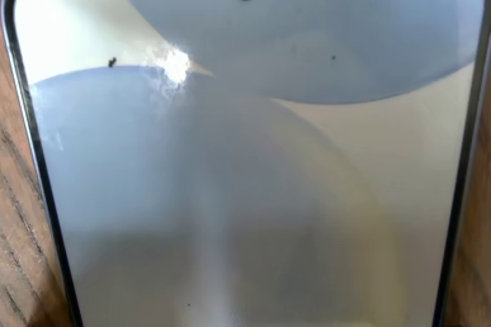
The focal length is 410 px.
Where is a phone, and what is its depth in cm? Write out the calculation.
Location: (248, 208)
Endpoints: (48, 207), (459, 207)
Apparent size = 459 − 48 = 411 px
Actual size ≈ 8.2 cm
Depth = focal length × actual size ÷ apparent size = 410 × 8.2 ÷ 411 = 8.2 cm
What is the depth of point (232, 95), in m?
0.07
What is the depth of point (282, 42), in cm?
6.8
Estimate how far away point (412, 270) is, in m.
0.09
